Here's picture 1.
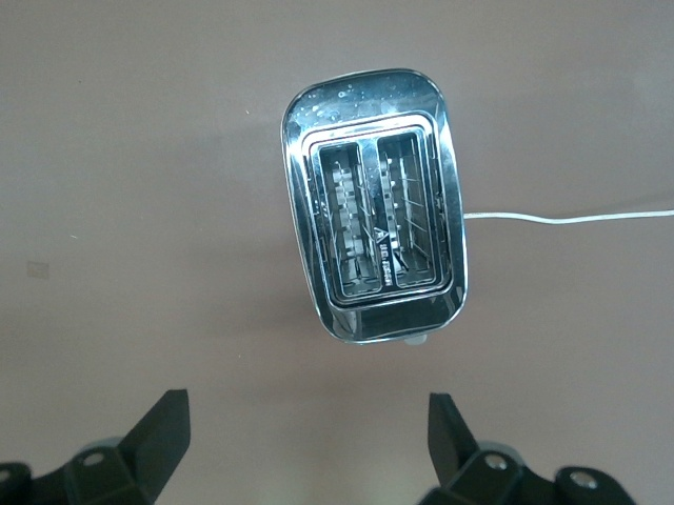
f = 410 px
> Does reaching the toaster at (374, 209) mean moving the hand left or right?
right
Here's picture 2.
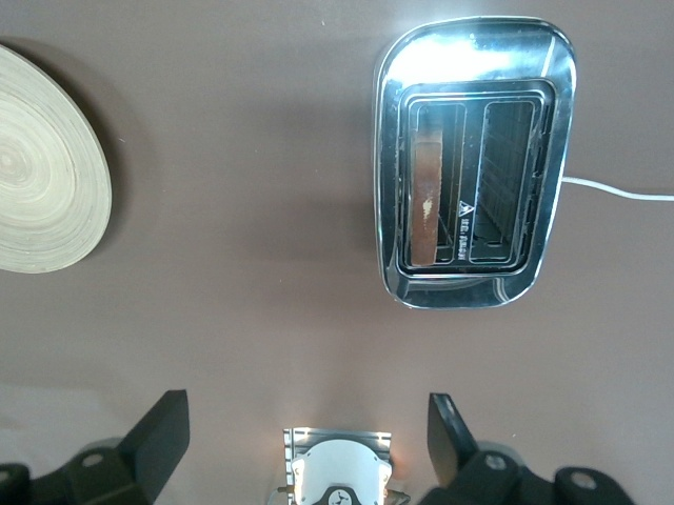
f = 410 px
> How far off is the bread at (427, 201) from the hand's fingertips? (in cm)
20.7 cm
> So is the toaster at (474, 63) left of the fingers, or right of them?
right
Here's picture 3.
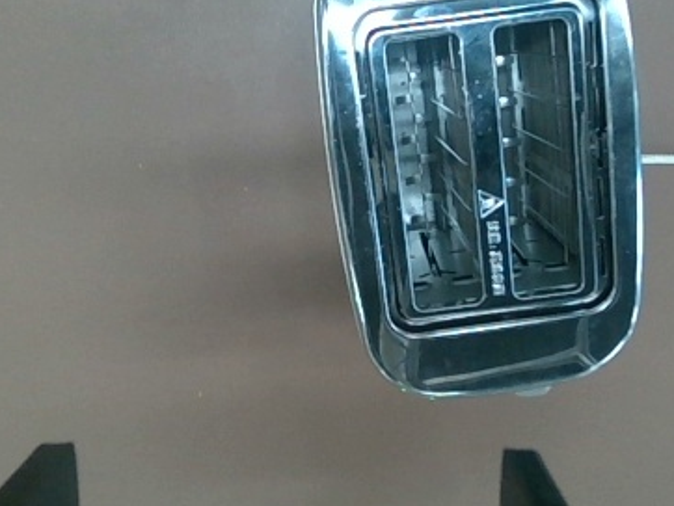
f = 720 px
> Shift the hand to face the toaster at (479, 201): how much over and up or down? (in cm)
right 8.1 cm / up 3.7 cm
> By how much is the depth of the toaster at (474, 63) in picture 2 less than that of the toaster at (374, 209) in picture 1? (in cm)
7.5 cm
